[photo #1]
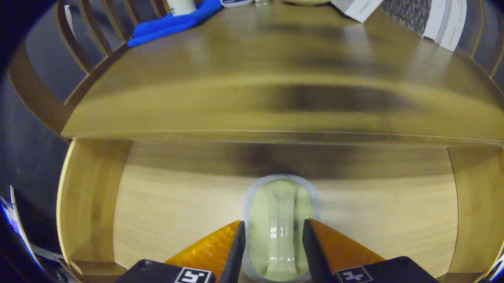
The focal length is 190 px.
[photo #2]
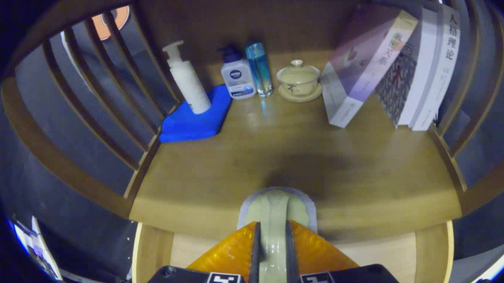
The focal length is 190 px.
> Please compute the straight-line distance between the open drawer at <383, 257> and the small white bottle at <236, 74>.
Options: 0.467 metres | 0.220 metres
0.467 metres
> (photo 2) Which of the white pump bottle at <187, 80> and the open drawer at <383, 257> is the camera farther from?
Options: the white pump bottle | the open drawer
the white pump bottle
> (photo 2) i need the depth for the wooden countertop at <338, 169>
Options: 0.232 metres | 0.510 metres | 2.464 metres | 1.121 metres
0.232 metres
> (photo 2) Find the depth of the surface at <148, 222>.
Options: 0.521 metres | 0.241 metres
0.241 metres
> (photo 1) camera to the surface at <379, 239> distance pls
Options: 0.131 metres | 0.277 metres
0.131 metres
